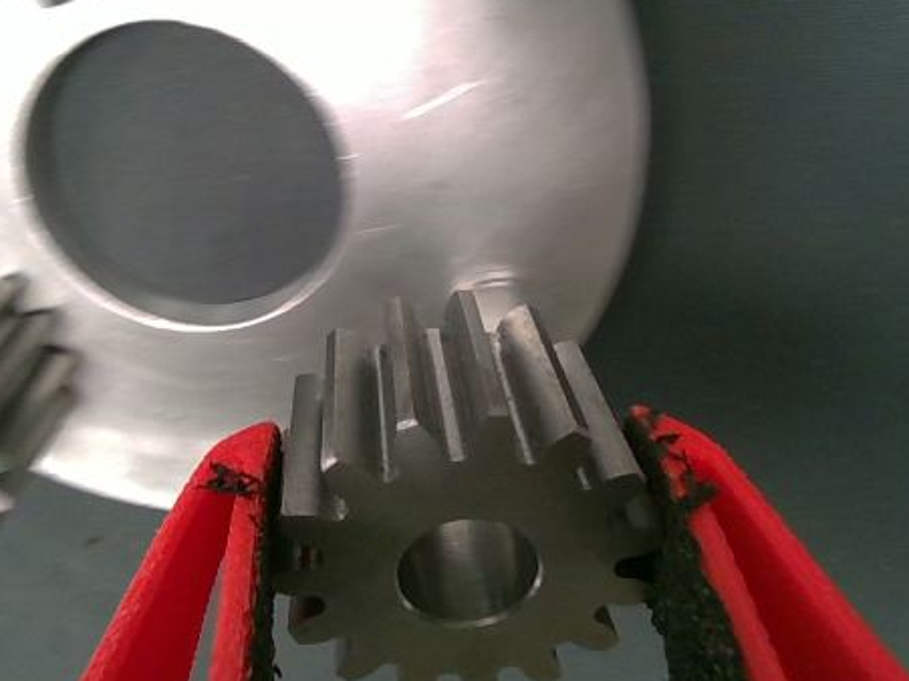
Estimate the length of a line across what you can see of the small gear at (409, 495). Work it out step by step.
Physical span ≈ 3.8 cm
Edge pixels: (283, 495), (643, 495)
Apparent span = 643 - 283 = 360 px
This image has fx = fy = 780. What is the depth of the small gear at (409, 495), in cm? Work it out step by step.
Depth = focal length * physical span / apparent span = 780 * 3.8 / 360 = 8.2 cm
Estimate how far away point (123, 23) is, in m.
0.11
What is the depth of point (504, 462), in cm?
7.8
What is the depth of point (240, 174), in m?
0.12
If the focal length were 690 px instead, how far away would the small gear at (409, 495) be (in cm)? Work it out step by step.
Depth = focal length * physical span / apparent span = 690 * 3.8 / 360 = 7.3 cm
